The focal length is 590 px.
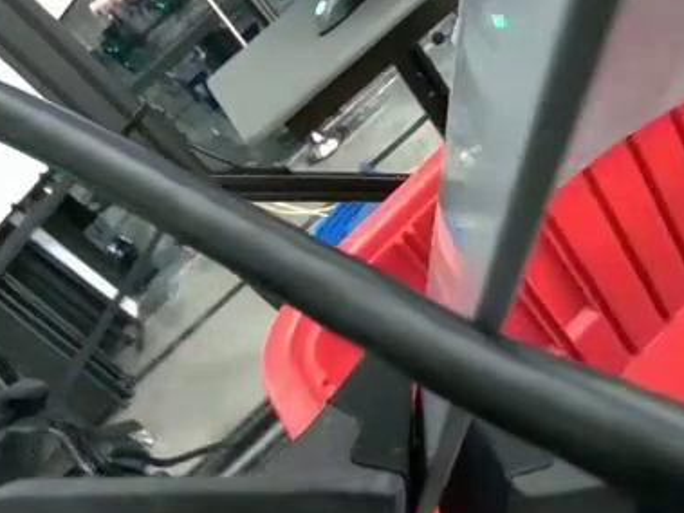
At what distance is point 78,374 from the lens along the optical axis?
2.452m

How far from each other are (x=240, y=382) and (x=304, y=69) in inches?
60.61

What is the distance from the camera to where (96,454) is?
48.0cm

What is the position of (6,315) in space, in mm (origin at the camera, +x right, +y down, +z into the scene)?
(-1293, 226, 2285)

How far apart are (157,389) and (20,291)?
2.259 ft

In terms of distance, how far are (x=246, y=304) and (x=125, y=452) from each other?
210.6 centimetres

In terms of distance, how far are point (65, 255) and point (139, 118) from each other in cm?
269.4

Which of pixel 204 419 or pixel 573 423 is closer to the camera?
pixel 573 423

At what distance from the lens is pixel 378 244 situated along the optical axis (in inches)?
10.69

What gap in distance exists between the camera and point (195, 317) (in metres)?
2.866

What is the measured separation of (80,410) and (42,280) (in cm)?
60.2

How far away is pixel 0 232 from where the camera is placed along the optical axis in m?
2.362

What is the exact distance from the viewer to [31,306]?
2431 millimetres

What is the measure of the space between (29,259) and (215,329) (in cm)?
85.7

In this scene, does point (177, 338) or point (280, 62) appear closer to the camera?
point (280, 62)

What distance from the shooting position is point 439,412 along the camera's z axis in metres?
0.073

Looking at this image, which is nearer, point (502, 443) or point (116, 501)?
point (116, 501)

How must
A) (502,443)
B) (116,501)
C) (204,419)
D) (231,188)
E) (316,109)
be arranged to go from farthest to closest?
1. (204,419)
2. (316,109)
3. (231,188)
4. (502,443)
5. (116,501)

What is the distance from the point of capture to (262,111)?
0.865 meters

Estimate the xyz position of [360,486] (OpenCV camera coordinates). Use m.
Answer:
(0.001, 0.014, 0.035)

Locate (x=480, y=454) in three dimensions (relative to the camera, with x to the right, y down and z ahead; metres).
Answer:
(0.016, 0.023, 0.066)

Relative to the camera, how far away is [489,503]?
6.3 cm

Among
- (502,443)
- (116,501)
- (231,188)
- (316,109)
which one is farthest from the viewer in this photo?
(316,109)
